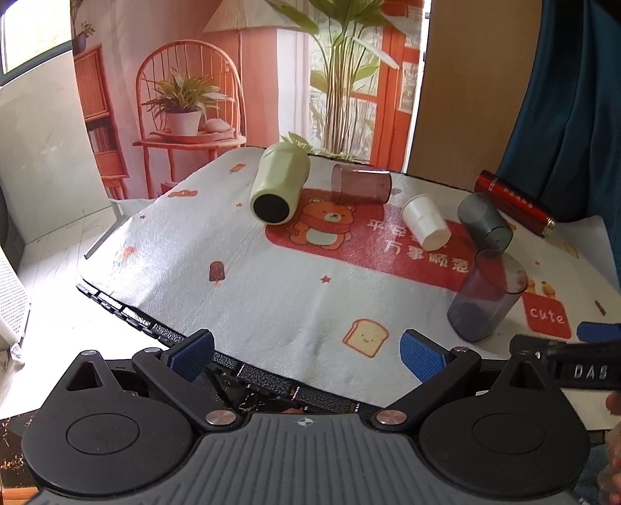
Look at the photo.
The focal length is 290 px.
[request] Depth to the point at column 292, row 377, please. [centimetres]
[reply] Approximately 27 centimetres.
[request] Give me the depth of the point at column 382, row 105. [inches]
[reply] Maybe 27 inches.
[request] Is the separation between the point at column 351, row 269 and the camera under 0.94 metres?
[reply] yes
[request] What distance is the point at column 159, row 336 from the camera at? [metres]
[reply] Approximately 0.29 metres.
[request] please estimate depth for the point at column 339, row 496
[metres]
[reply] 0.04 metres.
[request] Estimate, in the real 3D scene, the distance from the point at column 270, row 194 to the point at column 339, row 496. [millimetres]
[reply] Around 392 millimetres, point to point.
